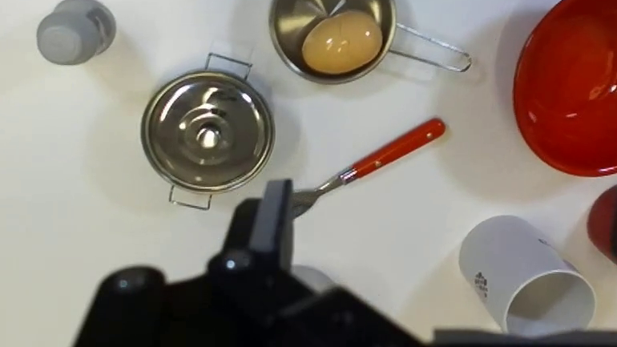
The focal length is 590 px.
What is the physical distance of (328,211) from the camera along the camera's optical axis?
52.0 centimetres

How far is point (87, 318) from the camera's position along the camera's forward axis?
0.334 ft

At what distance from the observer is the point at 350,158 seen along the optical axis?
503mm

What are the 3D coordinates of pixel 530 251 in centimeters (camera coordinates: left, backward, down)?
(-18.2, -47.7, 6.4)

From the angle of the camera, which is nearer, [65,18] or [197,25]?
[65,18]

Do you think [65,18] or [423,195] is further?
[423,195]

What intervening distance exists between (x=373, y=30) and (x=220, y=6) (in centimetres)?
12.0

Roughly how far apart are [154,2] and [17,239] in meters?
0.227

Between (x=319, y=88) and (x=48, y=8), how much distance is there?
0.694ft

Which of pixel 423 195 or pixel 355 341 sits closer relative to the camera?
pixel 355 341

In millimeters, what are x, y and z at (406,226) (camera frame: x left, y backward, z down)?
(-89, -532, 48)

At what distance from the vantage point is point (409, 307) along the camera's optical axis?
56.4 cm

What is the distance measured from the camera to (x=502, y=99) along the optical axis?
0.497m

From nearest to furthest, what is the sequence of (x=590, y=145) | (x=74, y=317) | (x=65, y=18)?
(x=65, y=18)
(x=590, y=145)
(x=74, y=317)

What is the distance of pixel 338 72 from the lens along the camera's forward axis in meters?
0.442

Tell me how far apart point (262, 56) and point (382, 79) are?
0.100m

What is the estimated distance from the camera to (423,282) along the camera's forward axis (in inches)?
21.86

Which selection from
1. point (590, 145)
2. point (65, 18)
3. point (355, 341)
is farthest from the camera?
point (590, 145)

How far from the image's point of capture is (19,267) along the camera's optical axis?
1.674 feet

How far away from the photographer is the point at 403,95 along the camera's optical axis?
19.18 inches

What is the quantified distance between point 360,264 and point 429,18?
0.228 m

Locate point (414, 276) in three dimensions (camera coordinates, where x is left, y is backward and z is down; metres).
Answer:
(-0.100, -0.552, 0.096)

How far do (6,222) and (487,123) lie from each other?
1.342 feet
